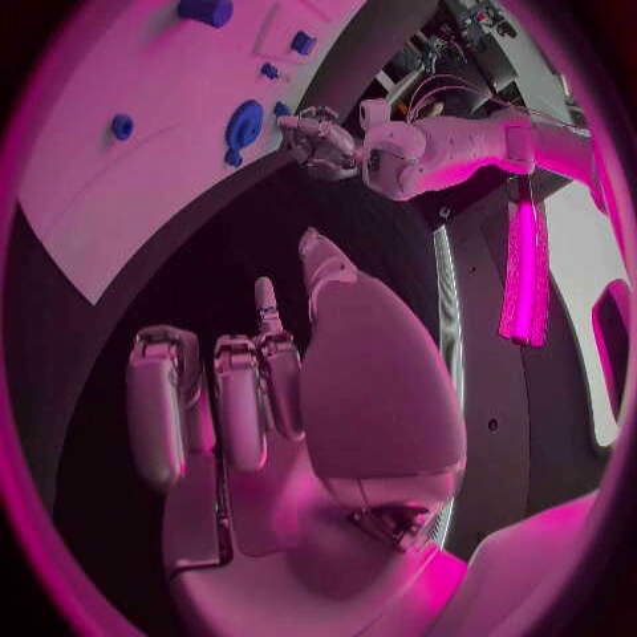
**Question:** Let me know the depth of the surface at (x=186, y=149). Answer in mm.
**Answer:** roughly 130 millimetres

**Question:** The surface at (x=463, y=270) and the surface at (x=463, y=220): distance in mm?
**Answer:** roughly 824 millimetres

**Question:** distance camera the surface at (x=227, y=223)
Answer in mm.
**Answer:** roughly 342 millimetres

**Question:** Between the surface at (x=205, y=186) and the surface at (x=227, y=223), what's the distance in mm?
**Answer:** roughly 138 millimetres

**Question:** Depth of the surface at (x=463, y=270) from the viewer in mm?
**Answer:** roughly 1612 millimetres

